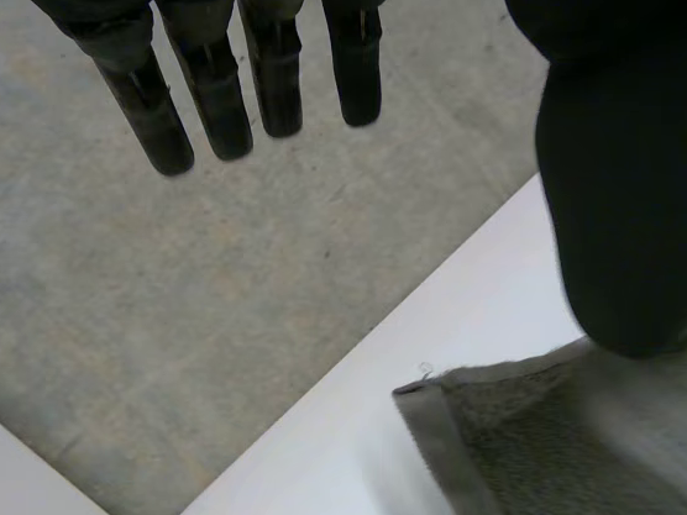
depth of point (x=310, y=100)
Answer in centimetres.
Approximately 54.0 cm

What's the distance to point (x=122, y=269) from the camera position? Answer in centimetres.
Approximately 51.6 cm

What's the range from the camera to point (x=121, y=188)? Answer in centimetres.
Approximately 51.1 cm

